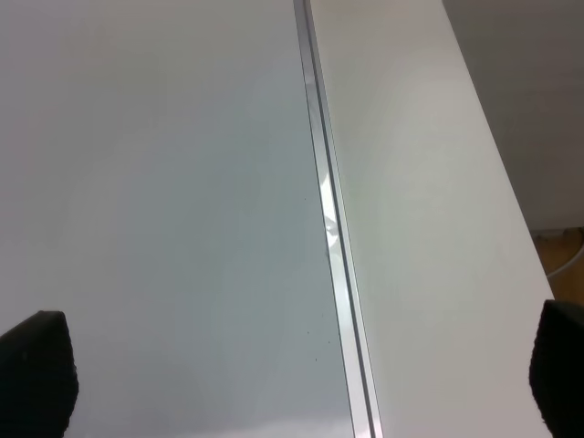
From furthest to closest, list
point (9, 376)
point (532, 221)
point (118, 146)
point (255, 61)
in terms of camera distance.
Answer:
point (532, 221) > point (255, 61) > point (118, 146) > point (9, 376)

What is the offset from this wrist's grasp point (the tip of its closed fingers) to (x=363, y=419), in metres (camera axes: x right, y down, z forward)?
(0.048, 0.116, 0.289)

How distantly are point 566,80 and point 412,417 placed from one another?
847 millimetres

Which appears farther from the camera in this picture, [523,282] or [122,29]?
[122,29]

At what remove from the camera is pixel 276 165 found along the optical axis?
54.7 cm

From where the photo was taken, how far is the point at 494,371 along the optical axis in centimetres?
44.1

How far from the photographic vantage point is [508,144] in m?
1.189

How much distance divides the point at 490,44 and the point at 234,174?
2.041 feet

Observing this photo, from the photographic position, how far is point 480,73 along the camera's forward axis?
100.6 cm

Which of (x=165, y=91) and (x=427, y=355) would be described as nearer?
(x=427, y=355)

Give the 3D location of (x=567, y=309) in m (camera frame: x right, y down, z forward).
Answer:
(0.055, 0.018, 0.113)

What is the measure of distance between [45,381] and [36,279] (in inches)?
14.91

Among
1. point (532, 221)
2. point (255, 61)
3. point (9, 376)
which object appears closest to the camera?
point (9, 376)

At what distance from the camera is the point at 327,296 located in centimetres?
46.6

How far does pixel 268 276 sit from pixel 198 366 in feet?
0.314

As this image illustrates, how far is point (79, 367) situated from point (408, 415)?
9.61 inches

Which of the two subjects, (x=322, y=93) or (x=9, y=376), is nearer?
(x=9, y=376)

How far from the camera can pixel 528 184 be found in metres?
1.323

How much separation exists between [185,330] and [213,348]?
2.6 centimetres

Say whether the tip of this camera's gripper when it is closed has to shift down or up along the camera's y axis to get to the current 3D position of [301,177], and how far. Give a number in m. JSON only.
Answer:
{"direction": "up", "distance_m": 0.071}

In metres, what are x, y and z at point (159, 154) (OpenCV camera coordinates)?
(-0.131, -0.063, 0.540)

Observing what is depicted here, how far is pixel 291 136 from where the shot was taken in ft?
1.884

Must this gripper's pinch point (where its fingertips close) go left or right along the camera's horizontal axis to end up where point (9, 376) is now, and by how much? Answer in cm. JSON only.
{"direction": "left", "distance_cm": 5.0}

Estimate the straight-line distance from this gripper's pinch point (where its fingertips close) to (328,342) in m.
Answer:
0.329

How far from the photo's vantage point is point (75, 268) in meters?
0.459

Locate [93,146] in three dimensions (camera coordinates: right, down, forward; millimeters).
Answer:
(-193, -71, 538)

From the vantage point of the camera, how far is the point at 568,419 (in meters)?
0.109
